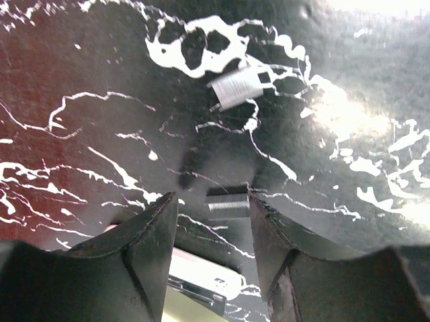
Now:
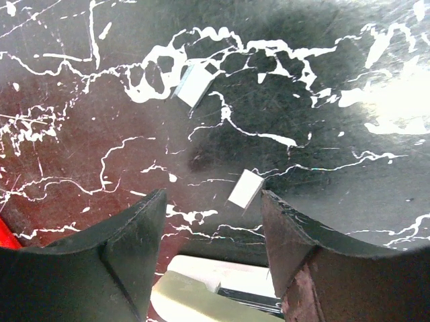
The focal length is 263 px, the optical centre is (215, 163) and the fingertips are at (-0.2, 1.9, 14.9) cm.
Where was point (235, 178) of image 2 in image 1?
[222, 183]
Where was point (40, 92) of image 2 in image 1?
out of view
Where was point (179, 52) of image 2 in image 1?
[240, 41]
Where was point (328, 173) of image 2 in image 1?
[306, 210]
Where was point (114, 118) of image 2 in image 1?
[110, 62]
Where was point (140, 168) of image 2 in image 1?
[115, 130]
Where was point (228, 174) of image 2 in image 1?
[217, 177]
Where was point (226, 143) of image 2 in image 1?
[233, 150]
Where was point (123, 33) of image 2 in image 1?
out of view
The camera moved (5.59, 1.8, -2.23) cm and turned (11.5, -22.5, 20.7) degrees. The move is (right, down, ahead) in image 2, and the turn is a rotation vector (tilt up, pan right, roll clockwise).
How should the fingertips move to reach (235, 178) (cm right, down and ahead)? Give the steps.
In image 1: (222, 183)
Lens distortion: small
Corrected for the turn = (222, 183) rotated by (-11.5, 22.5, -20.7) degrees = (351, 217)
Shift in x = 351 - 235 = 116 px
Pixels from centre = 351 - 215 = 136 px
Depth = (focal length · move right - pixels from centre · move ahead) / shift = (263 · 5.59 - 136 · (-2.23)) / 116 = (1470.17 - (-303.28)) / 116 = 1773.45 / 116 = 15.3 cm
Right of the camera = (x - centre x) · depth / focal length = (235 - 215) · 15.3 / 263 = 1.2 cm
Down from the camera = (y - centre y) · depth / focal length = (178 - 163) · 15.3 / 263 = 0.9 cm
Offset = (right, down, depth) - fingertips = (1.2, 0.9, 15.3) - (-0.2, 1.9, 14.9) = (1.4, -1.0, 0.4) cm
Would closing now pinch that exact spot? maybe
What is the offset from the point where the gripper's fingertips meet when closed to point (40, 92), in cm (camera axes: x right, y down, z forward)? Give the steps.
In image 1: out of view, so can't triangulate
Depth by eye ≈ 17.3 cm
Right of the camera ≈ -11.7 cm
Down from the camera ≈ -4.8 cm
Offset = (right, down, depth) - fingertips = (-11.7, -4.8, 17.3) - (-0.2, 1.9, 14.9) = (-11.5, -6.7, 2.4) cm
Would closing now pinch that exact spot? no
